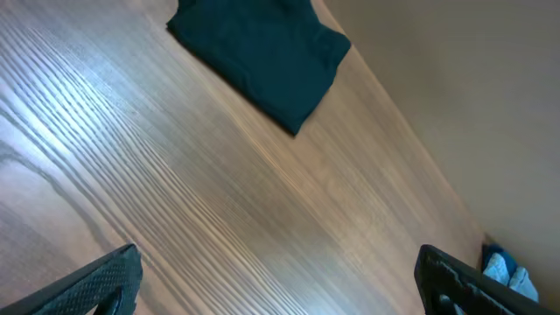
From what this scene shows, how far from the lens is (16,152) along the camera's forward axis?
30.6 cm

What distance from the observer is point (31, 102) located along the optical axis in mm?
321

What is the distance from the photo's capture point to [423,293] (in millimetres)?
90

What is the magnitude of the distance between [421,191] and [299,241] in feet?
1.24

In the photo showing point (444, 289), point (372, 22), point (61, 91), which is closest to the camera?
point (444, 289)

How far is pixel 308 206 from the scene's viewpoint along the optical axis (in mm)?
500

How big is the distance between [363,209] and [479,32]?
0.38 metres

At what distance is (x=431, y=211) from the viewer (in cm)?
69.1

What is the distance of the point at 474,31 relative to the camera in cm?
49.4

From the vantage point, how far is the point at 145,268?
0.35 meters

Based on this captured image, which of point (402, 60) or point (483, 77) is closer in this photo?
point (483, 77)

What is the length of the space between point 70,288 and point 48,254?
0.32 metres

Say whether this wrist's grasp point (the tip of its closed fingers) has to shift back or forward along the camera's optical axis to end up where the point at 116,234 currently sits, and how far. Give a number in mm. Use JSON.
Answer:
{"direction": "forward", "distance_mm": 245}

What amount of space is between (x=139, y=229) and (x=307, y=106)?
31.6cm

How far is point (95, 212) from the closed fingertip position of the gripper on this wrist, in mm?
324

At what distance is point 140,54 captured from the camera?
15.64 inches

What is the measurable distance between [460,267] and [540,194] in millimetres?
769

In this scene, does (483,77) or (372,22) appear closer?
(483,77)

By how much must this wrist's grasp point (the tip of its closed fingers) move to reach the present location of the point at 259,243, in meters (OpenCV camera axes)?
(-0.032, 0.097, 0.341)

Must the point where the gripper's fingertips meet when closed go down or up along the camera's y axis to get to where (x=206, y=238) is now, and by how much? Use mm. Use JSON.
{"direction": "down", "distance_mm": 78}

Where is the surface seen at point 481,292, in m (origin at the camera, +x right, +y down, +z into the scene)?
(0.046, 0.031, 0.065)

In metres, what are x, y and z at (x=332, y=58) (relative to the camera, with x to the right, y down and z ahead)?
(0.097, -0.186, 0.527)

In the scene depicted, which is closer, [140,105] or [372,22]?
[140,105]

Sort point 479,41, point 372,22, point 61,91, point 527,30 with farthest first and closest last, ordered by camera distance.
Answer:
1. point 372,22
2. point 479,41
3. point 527,30
4. point 61,91

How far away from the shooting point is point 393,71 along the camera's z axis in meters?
0.64

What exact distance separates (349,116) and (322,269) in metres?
0.31

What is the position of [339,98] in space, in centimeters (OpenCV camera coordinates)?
(12.4, -12.6, 59.7)
